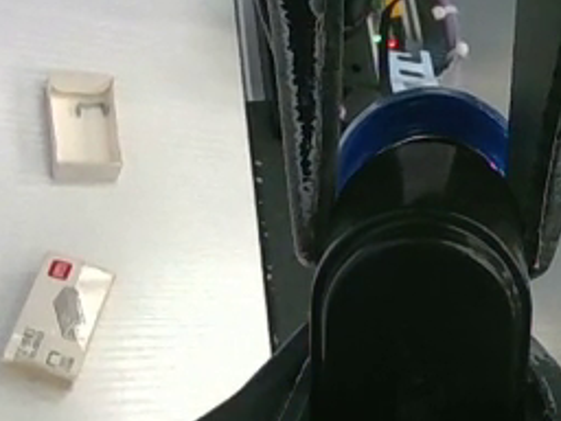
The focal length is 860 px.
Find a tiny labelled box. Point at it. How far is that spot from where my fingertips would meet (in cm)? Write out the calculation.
Where the fingertips would meet: pixel (415, 353), depth ≈ 14.9 cm
Tiny labelled box: pixel (55, 327), depth ≈ 35.6 cm
Forward = object depth - fingertip depth = 35.6 - 14.9 = 20.7 cm
Right of the fingertips ≈ -14.9 cm
Down from the fingertips ≈ 1.6 cm
Straight-line distance = sqrt(forward^2 + right^2 + down^2) = sqrt(20.7^2 + (-14.9)^2 + 1.6^2) = 25.6 cm
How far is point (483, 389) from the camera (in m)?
0.104
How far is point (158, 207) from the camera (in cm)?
42.0
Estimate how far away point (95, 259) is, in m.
0.393
